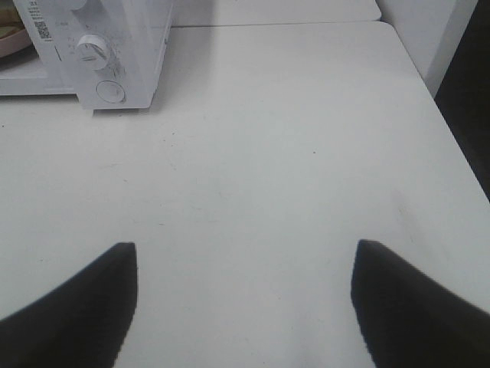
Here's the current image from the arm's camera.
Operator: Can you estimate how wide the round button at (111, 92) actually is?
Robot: 1.4 in
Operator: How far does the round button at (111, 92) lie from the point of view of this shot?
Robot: 19.8 in
